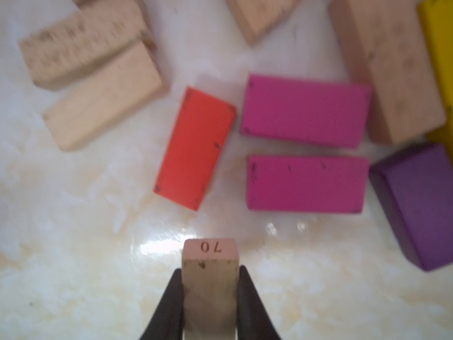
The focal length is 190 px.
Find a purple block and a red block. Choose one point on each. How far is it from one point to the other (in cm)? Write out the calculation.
Purple block: pixel (426, 206), depth ~ 9.7 cm
Red block: pixel (195, 146), depth ~ 10.7 cm
Difference in the image plane ~ 12.2 cm
Depth difference = 10.7 - 9.7 = 1.0 cm
Total distance = sqrt(difference in the image plane**2 + depth difference**2) = sqrt(12.2**2 + 1.0**2) = 12.2 cm
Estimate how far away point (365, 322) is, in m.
0.125
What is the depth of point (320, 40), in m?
0.104
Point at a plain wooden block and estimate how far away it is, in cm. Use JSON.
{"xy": [210, 282], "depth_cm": 7.2}
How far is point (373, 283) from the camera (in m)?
0.121
